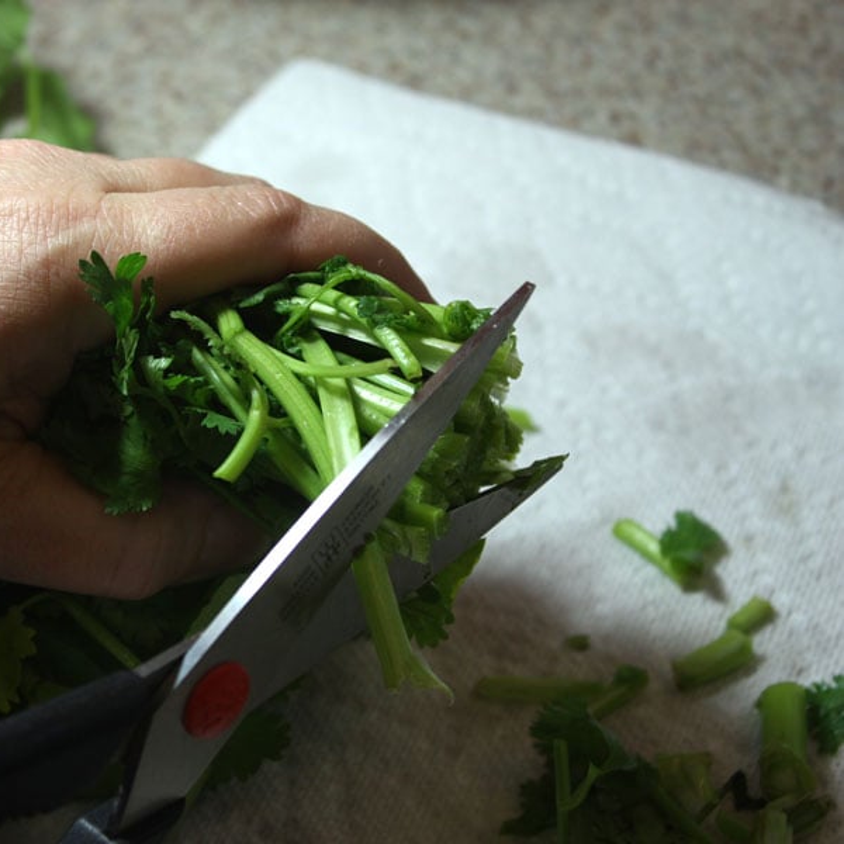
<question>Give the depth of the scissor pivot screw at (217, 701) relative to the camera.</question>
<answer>34.4 centimeters</answer>
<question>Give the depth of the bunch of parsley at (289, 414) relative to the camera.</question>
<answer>35.3 centimeters</answer>
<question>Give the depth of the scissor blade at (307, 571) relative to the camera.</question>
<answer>34.4 centimeters</answer>
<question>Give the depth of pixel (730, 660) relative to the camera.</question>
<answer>42.6 centimeters</answer>
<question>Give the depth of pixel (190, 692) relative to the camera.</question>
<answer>33.7 centimeters</answer>
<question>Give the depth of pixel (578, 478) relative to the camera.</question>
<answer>47.2 centimeters</answer>
